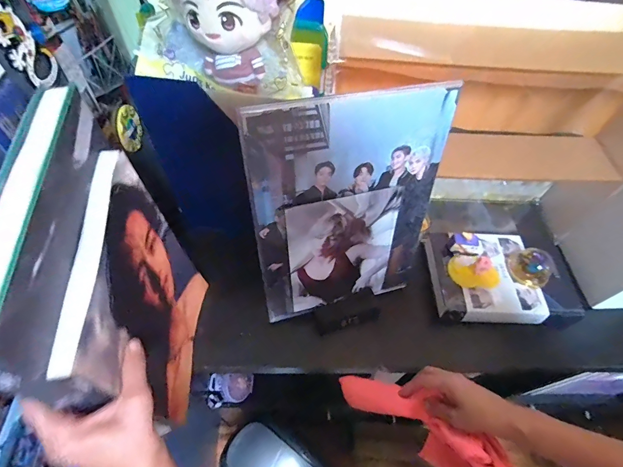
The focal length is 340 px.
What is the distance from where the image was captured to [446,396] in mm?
438

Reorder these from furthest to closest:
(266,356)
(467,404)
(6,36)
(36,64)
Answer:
(266,356)
(467,404)
(36,64)
(6,36)

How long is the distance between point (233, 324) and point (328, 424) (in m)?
0.487

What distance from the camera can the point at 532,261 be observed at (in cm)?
58.0

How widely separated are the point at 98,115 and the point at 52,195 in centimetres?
22.4

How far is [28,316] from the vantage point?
0.222 metres

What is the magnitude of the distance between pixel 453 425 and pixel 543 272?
31.9cm

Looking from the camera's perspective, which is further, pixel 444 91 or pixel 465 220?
pixel 465 220

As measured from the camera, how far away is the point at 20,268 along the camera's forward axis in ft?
0.724

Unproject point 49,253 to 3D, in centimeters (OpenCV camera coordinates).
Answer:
(-18.8, 1.5, 24.9)

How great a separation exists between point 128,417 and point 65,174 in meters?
0.210

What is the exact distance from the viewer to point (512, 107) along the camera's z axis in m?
0.582

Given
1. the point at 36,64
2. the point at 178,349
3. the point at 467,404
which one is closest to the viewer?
the point at 36,64

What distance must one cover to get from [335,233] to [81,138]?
0.964 ft

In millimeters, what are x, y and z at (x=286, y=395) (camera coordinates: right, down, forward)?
(-70, 475, 1001)

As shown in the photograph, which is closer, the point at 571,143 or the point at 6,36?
the point at 6,36

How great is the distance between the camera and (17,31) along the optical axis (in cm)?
30.5

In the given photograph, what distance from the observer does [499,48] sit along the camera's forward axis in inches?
19.42

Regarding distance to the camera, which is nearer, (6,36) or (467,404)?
(6,36)

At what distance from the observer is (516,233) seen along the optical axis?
2.135ft

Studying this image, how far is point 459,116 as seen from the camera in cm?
64.7

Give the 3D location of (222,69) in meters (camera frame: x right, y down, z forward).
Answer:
(-0.103, -0.192, 0.404)

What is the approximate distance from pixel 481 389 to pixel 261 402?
70.1cm
